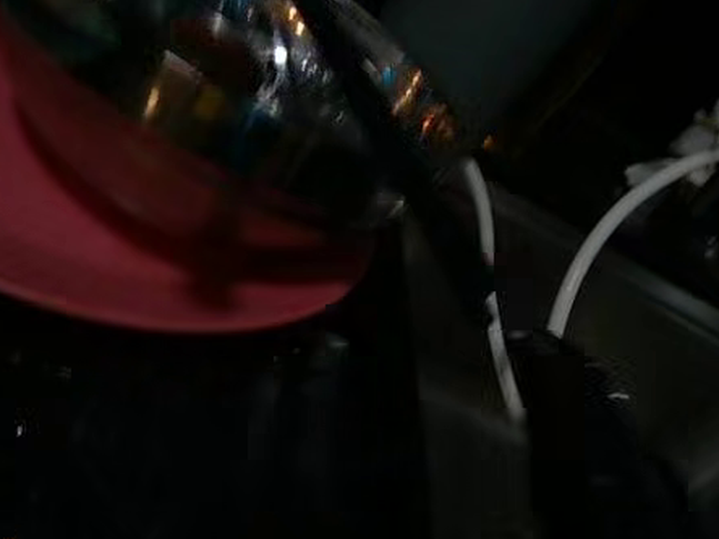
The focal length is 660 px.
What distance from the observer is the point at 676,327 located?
1.848ft

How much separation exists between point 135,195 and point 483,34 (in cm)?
28.6

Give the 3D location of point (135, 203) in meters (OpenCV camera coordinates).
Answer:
(-0.068, -0.020, 0.201)

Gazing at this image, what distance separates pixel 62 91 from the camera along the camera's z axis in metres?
0.179

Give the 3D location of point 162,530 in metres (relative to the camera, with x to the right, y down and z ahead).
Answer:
(-0.043, 0.057, 0.145)

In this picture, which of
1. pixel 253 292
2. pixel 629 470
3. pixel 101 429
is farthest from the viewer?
pixel 253 292

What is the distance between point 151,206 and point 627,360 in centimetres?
49.8

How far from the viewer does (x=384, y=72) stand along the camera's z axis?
0.291 metres

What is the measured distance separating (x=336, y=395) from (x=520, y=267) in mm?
347

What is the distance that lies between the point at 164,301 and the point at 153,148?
44mm

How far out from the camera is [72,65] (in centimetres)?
17.2

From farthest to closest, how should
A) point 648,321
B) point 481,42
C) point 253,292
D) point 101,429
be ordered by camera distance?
1. point 648,321
2. point 481,42
3. point 253,292
4. point 101,429

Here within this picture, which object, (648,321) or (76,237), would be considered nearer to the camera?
(76,237)

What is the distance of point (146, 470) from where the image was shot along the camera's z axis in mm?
154

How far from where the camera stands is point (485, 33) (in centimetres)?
41.0

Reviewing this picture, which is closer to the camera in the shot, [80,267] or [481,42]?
[80,267]

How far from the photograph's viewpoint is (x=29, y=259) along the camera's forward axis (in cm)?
18.0

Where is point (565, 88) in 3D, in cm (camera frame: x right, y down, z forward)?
(15.6, -13.7, 49.2)

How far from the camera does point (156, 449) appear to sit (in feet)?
0.525

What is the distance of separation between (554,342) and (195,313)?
0.122 m

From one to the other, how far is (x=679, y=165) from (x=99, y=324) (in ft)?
1.228

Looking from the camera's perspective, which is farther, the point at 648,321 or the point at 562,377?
the point at 648,321

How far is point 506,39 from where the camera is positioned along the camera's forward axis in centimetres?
41.3
